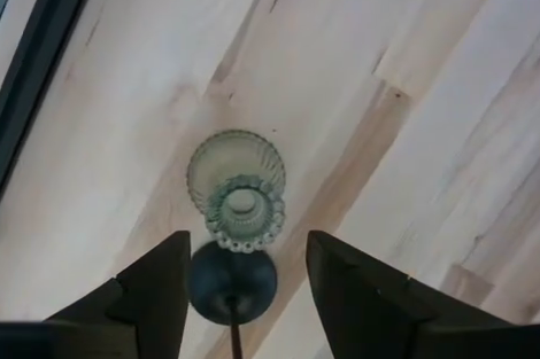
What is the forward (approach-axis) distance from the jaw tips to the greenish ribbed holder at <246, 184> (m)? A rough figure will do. About 0.07 m
